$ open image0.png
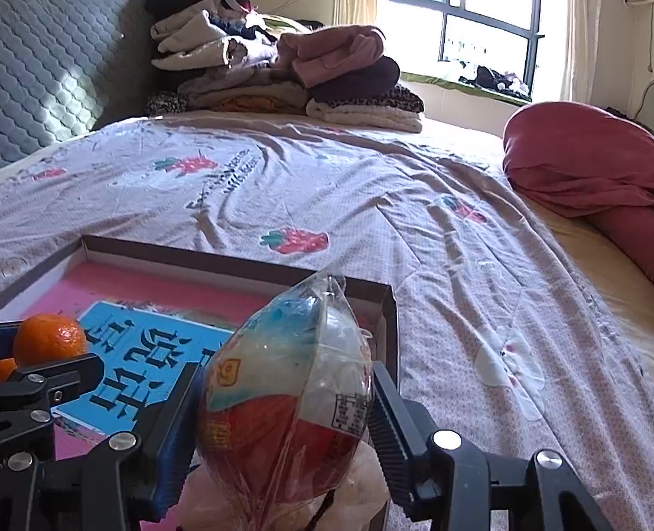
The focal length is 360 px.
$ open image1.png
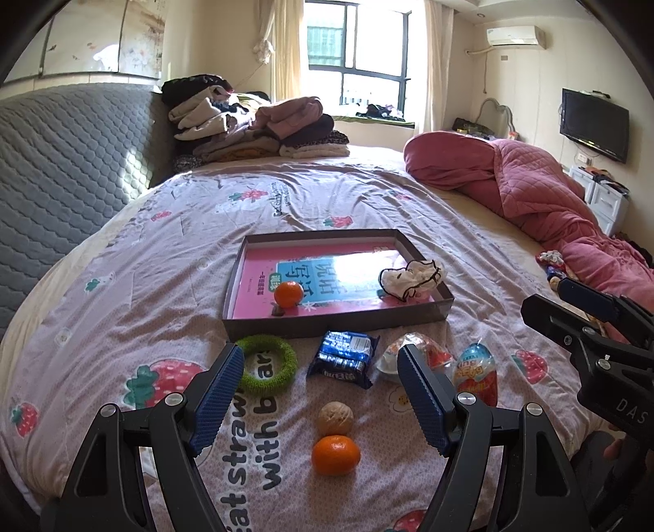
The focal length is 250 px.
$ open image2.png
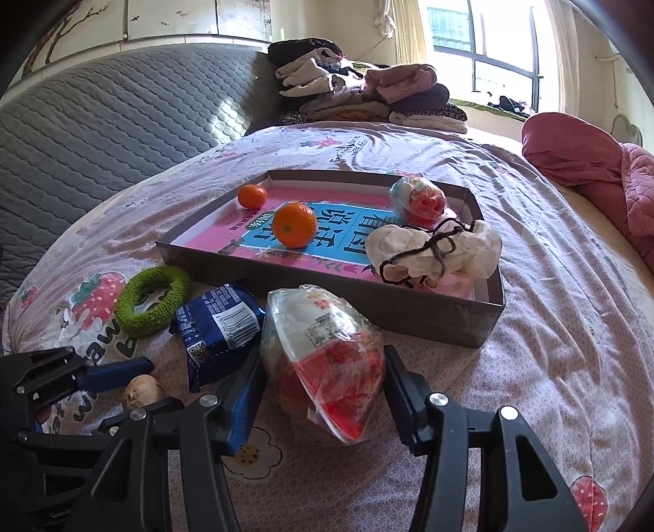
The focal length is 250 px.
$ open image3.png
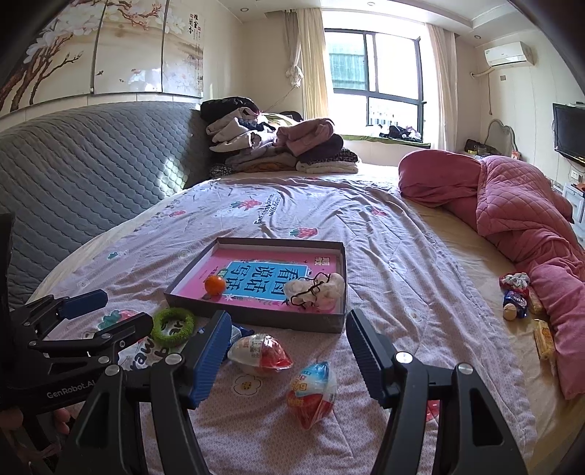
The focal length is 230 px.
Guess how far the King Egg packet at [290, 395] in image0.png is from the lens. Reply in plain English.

Close to 8.5 cm.

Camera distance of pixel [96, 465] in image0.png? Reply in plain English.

About 5.8 cm.

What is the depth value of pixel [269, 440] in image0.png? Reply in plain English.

Depth: 8.2 cm.

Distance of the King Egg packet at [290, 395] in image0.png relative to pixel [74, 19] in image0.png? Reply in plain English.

That's roughly 125.5 cm.

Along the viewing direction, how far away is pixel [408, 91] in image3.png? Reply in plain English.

I'd estimate 244.2 cm.

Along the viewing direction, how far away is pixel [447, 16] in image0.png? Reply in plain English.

The depth is 261.5 cm.

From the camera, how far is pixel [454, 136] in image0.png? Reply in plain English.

It's roughly 115.3 cm from the lens.

